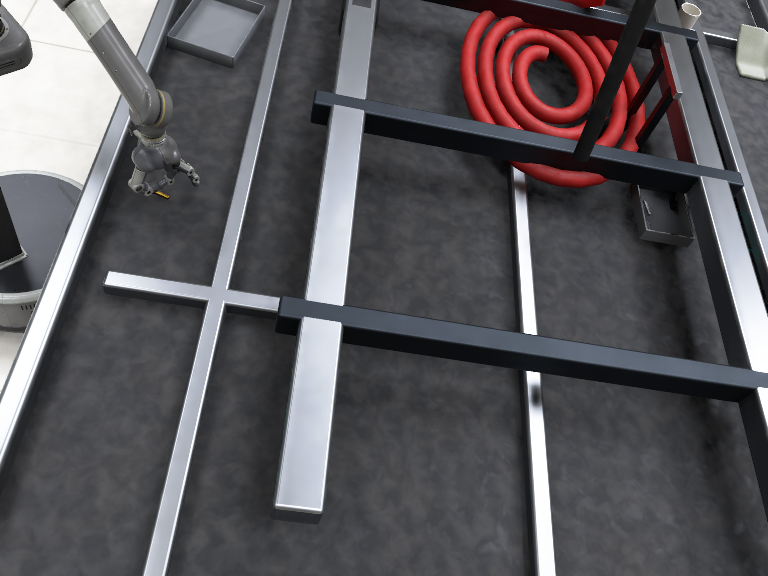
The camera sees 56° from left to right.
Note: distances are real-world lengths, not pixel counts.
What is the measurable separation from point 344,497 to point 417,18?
179.5cm

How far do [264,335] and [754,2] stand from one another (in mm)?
2672

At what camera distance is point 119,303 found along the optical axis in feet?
5.786

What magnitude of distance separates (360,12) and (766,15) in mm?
1854

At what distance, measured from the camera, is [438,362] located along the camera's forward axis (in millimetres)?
1849

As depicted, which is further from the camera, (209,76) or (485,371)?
(209,76)

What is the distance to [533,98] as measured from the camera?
231.7cm

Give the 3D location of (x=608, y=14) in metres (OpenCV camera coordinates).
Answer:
(0.785, -0.957, 2.551)

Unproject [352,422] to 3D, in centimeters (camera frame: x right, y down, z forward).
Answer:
(-7.4, 31.5, 170.9)

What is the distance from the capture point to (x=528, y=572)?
5.225 feet

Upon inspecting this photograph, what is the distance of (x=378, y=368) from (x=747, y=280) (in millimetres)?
1019

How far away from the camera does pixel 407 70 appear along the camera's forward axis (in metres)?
2.476

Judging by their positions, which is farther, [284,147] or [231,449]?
[284,147]

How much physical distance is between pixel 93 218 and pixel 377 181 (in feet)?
2.614

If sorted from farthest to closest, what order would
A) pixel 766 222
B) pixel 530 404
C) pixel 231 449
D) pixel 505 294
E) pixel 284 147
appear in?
pixel 766 222 → pixel 284 147 → pixel 505 294 → pixel 530 404 → pixel 231 449

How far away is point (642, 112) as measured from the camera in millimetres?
2379

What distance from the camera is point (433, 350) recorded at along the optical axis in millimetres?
1683

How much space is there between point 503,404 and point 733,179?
1030 millimetres

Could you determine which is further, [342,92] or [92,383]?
[342,92]

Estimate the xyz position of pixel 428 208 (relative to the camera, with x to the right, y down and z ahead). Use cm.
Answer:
(13.0, -23.3, 213.9)

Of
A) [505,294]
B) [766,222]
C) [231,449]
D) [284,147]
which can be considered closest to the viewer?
[231,449]

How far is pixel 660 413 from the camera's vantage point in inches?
74.61

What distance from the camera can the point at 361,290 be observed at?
6.320 feet
